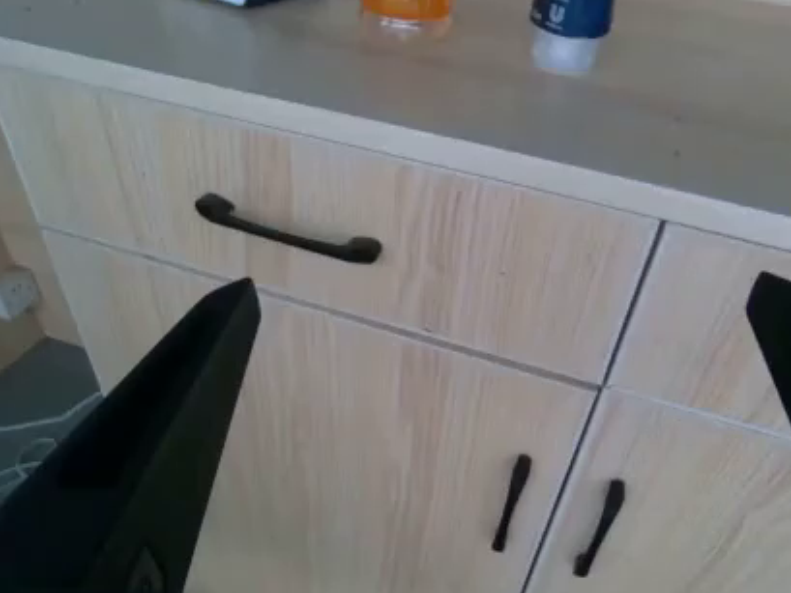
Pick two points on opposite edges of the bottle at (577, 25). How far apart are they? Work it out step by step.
Actual size: about 5.0 cm
Edge pixels: (536, 25), (610, 25)
Size in the image = 610 - 536 = 74 px
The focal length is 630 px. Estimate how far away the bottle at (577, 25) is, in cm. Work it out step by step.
Depth = focal length * actual size / size in the image = 630 * 5.0 / 74 = 42.6 cm
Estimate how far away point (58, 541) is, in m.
0.07
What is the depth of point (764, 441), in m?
0.42
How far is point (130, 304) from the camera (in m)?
0.51
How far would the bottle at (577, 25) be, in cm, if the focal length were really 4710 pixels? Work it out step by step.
Depth = focal length * actual size / size in the image = 4710 * 5.0 / 74 = 318.2 cm
